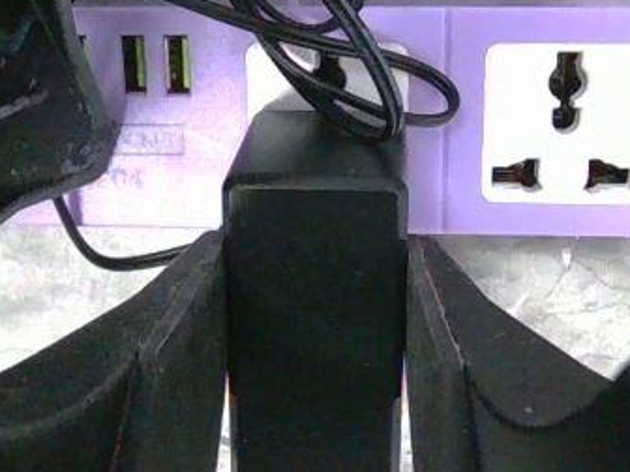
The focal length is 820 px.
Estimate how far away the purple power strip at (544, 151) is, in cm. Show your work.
Real span ≈ 4.8 cm
Opposite edges: (544, 6), (544, 235)
Span in the image = 235 - 6 = 229 px
Depth = focal length · real span / span in the image = 820 · 4.8 / 229 = 17.2 cm
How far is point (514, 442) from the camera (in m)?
0.05
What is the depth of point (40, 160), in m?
0.14
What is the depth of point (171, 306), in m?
0.10
